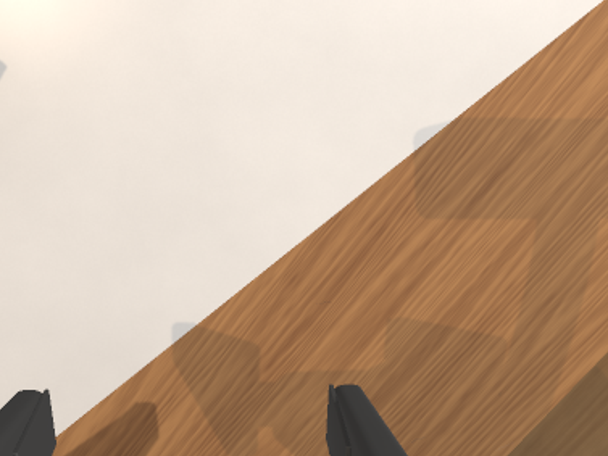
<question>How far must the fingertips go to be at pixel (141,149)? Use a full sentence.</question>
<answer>From the end effector fingertips to pixel (141,149) it is 98 mm.</answer>
